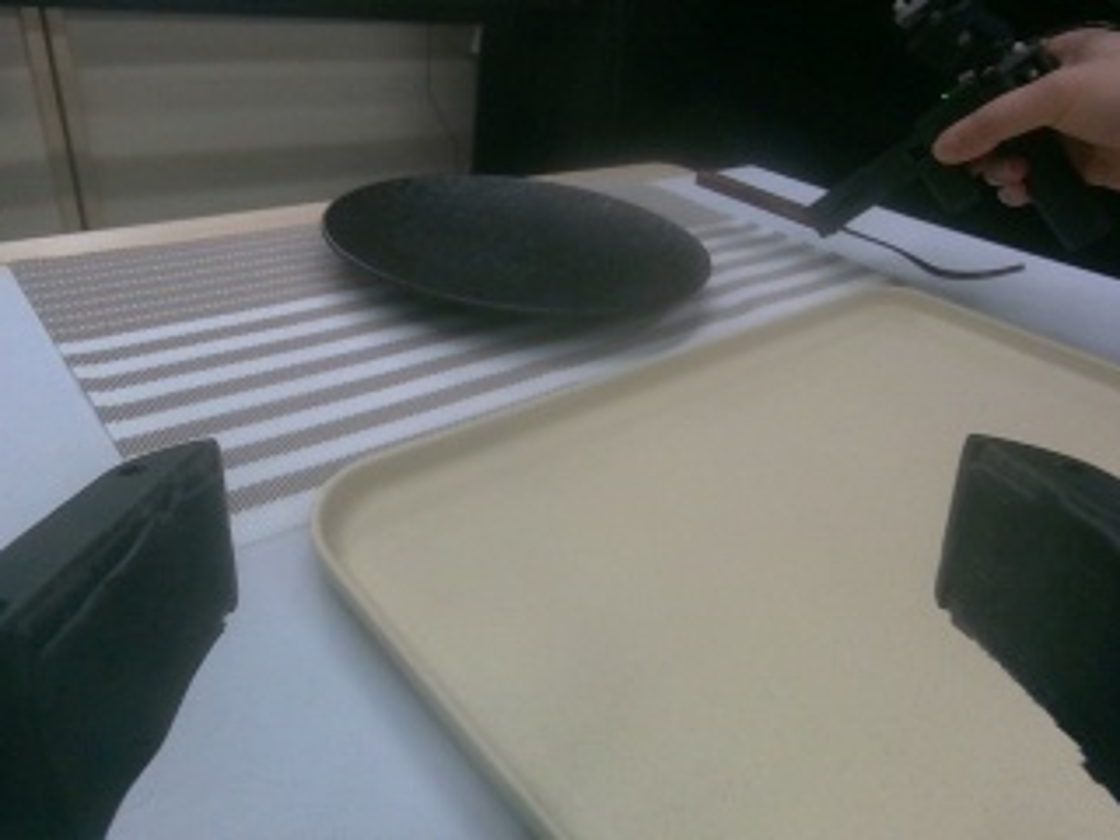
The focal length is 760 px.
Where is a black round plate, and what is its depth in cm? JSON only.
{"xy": [519, 243], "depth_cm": 44.3}
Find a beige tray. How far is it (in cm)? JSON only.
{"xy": [817, 579], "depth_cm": 23.4}
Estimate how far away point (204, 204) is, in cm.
151.8
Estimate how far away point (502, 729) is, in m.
0.178
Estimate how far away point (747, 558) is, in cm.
23.9
